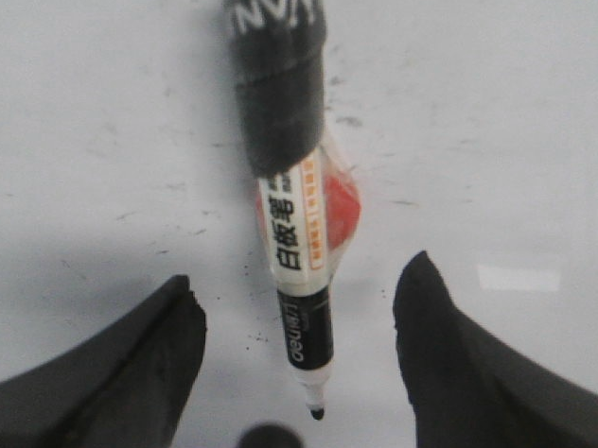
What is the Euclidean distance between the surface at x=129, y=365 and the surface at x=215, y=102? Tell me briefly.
approx 72 mm
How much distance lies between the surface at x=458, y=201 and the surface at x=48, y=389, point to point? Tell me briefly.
The distance is about 112 mm.
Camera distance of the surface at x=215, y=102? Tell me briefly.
About 125 mm from the camera.
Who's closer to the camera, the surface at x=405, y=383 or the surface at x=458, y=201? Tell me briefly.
Looks like the surface at x=405, y=383.
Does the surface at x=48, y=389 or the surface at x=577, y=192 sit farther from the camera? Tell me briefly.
It's the surface at x=577, y=192.
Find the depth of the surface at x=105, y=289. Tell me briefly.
166 mm or so.
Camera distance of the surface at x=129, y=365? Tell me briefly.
About 81 mm from the camera.
